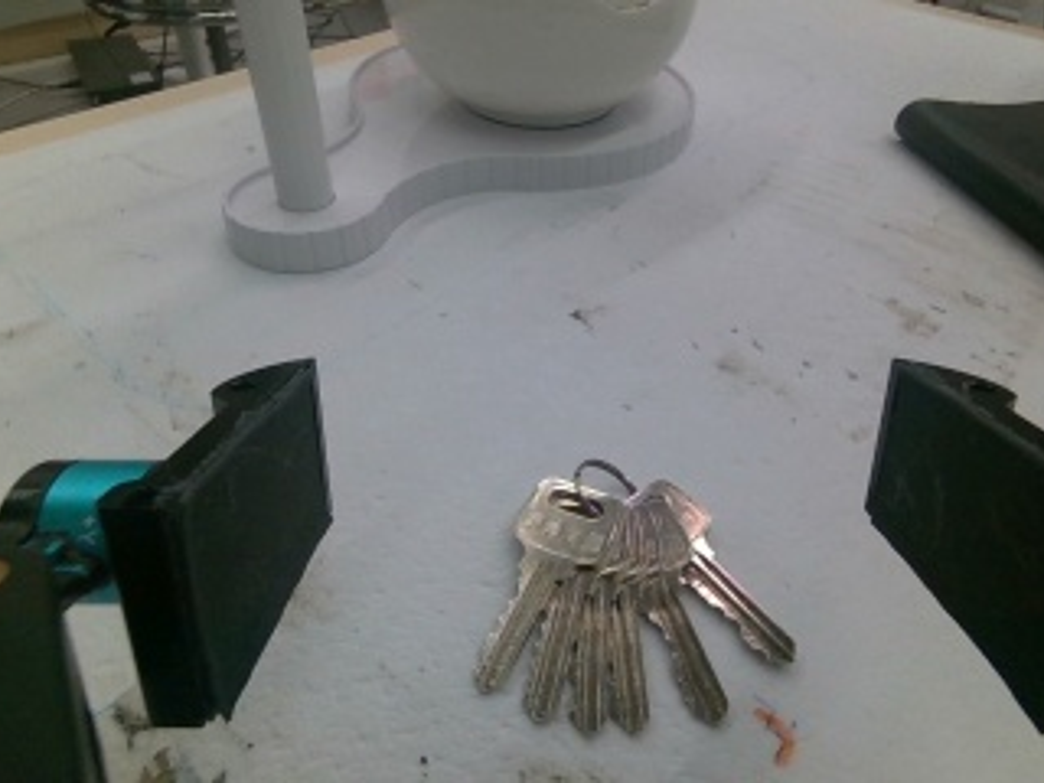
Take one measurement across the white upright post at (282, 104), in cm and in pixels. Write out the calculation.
Real size: about 2.0 cm
Edges: (258, 109), (319, 97)
Size in pixels = sqrt((319 - 258)^2 + (109 - 97)^2) = 62 px
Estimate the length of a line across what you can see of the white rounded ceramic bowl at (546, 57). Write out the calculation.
Real size: about 10.5 cm
Edges: (415, 63), (667, 63)
Size in pixels = 667 - 415 = 252 px
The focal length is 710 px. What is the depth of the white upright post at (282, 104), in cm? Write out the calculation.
Depth = focal length * real size / size in pixels = 710 * 2.0 / 62 = 22.9 cm
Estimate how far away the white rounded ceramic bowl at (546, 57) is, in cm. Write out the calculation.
Depth = focal length * real size / size in pixels = 710 * 10.5 / 252 = 29.6 cm
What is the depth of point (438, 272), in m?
0.252
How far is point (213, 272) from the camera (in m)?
0.245
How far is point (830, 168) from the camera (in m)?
0.328
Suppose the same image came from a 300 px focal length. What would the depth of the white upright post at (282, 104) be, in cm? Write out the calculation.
Depth = focal length * real size / size in pixels = 300 * 2.0 / 62 = 9.7 cm
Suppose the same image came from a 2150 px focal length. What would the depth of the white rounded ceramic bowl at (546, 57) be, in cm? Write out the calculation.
Depth = focal length * real size / size in pixels = 2150 * 10.5 / 252 = 89.6 cm
